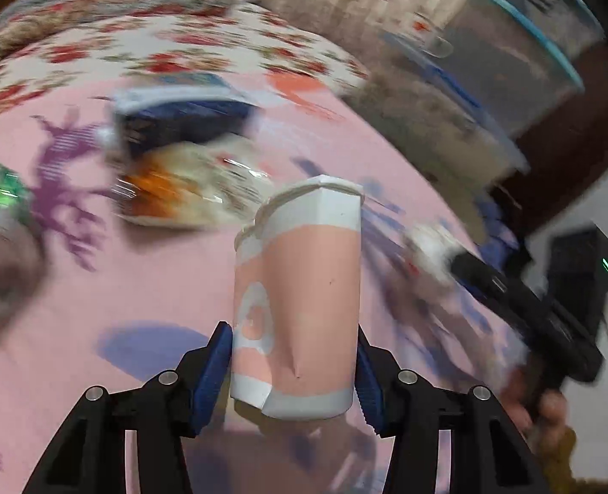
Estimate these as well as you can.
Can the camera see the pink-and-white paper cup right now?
yep
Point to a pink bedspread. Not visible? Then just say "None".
(159, 303)
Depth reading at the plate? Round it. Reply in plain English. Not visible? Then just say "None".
None
